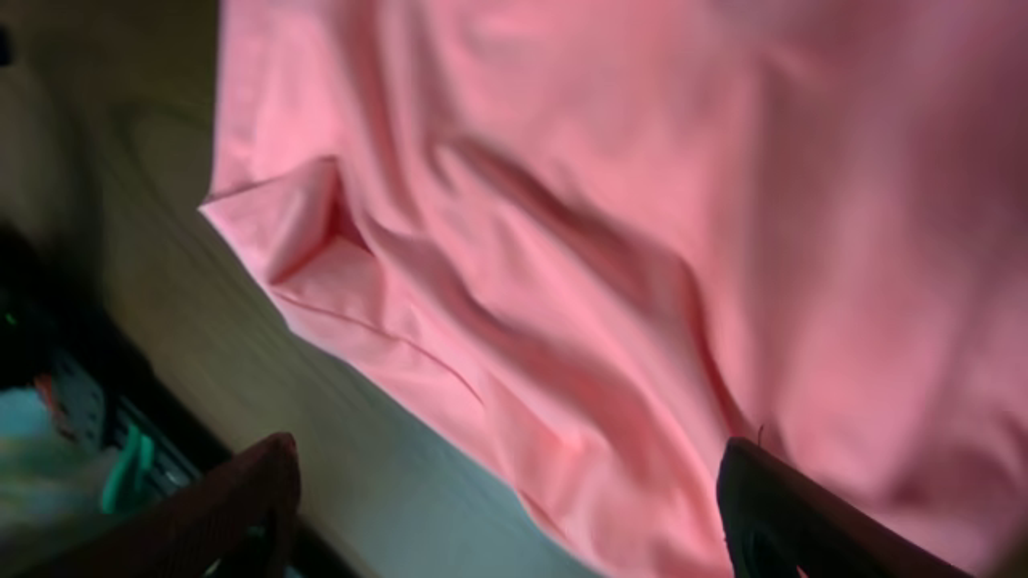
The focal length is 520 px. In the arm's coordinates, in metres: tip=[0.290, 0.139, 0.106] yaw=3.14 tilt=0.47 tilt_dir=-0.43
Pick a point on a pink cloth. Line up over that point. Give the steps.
Pink cloth: at (636, 219)
Where the gripper would land: (633, 321)
Error right in the image ≈ -0.003 m
Error up in the image ≈ 0.035 m
Image right, in the arm's axes = (cos(yaw), sin(yaw)) = (cos(3.14), sin(3.14)) = (-1.000, 0.002)
Image up, in the arm's axes = (-sin(yaw), cos(yaw)) = (-0.002, -1.000)
Move = error right · image right + error up · image up = -0.003 · (-1.000, 0.002) + 0.035 · (-0.002, -1.000) = (0.003, -0.035) m
New position = tip + move = (0.290, 0.139) + (0.003, -0.035) = (0.293, 0.104) m
Length of the move = √(0.003² + (-0.035)²) = 0.035 m
Lined up to begin with (within 0.02 m)? 0.035 ≥ 0.02, so no
